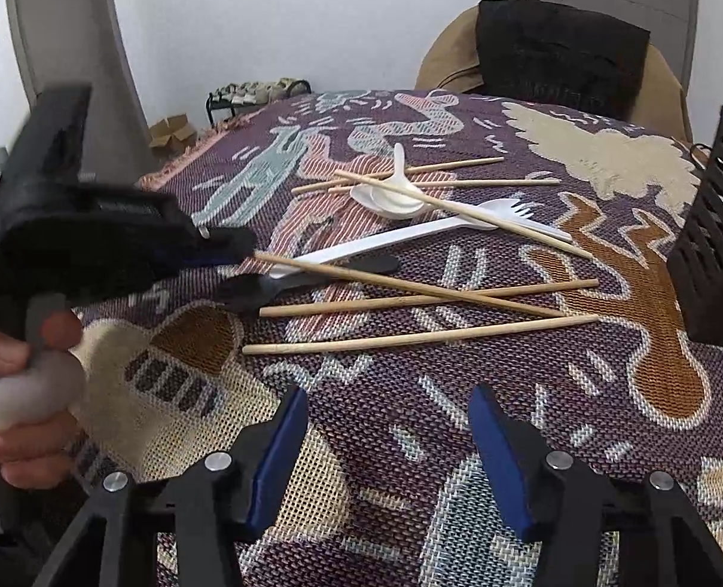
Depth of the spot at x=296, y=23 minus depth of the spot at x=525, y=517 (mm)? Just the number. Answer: 1449
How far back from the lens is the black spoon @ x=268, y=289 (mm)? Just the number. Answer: 209
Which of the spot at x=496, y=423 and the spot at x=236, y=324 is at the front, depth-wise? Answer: spot at x=496, y=423
